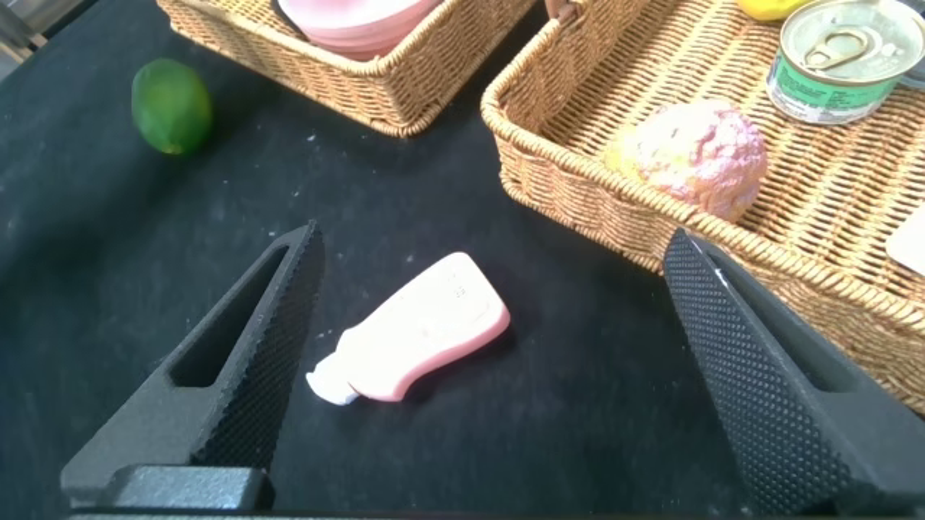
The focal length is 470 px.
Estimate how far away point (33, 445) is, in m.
0.313
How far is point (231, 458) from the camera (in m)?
0.077
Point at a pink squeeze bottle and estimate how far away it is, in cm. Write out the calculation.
Location: (412, 347)
Endpoints: (326, 399), (489, 283)
Size in the image = sqrt((489 - 326)**2 + (399 - 283)**2) = 200 px
Physical size ~ 11.1 cm
Distance = focal length * physical size / size in the image = 470 * 11.1 / 200 = 26.1 cm
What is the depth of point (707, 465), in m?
0.214
